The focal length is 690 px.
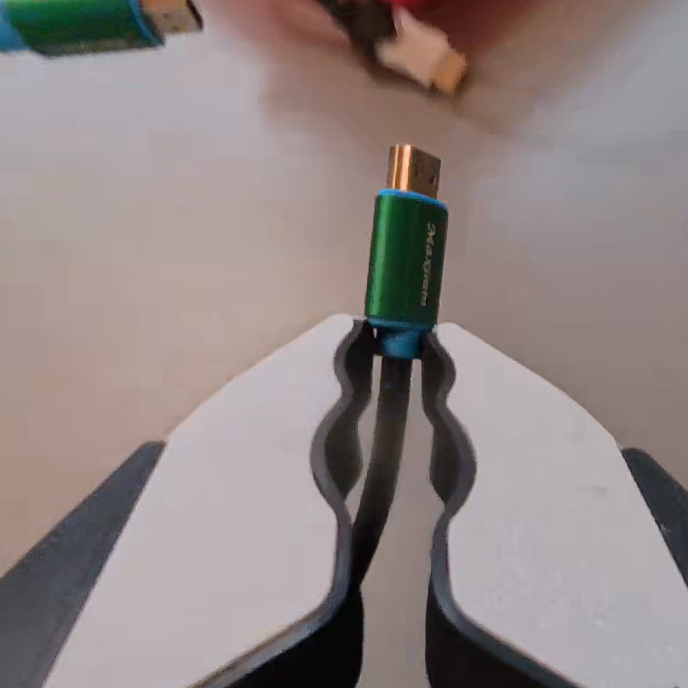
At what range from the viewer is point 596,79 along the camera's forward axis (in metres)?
0.280

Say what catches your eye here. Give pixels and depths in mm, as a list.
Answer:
- white plug [420,54]: 280 mm

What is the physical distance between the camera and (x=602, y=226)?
257 millimetres

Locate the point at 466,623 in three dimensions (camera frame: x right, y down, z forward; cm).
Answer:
(1.3, 2.9, 6.8)

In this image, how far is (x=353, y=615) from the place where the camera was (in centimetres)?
7.7

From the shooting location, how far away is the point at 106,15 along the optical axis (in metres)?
0.143

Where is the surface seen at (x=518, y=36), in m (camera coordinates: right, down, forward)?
(0.076, -0.130, 0.295)

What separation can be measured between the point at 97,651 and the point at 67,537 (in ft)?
0.057

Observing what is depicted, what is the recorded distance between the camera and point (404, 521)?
23.3 cm

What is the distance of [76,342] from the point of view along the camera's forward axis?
282 mm

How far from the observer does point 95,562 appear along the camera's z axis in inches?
3.08

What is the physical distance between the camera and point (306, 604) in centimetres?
7.1
